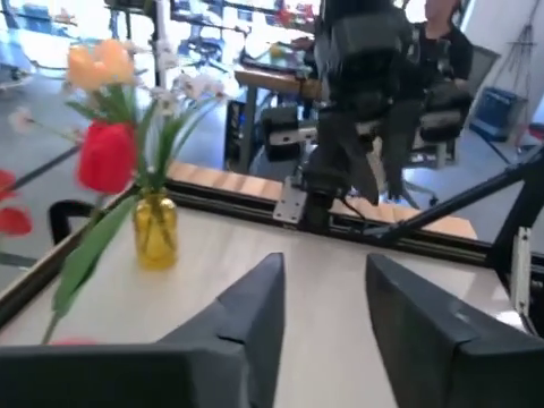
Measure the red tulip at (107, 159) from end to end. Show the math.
Physical size: about 4.2 cm
Opposite edges: (102, 191), (113, 124)
Size in pixels = sqrt((113 - 102)^2 + (191 - 124)^2) = 68 px
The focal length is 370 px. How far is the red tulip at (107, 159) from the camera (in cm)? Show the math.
Depth = focal length * physical size / size in pixels = 370 * 4.2 / 68 = 22.9 cm
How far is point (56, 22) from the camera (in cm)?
408.5
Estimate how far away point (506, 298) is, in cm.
65.8
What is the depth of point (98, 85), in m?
0.404
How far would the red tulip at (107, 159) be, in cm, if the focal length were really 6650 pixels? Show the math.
Depth = focal length * physical size / size in pixels = 6650 * 4.2 / 68 = 410.7 cm
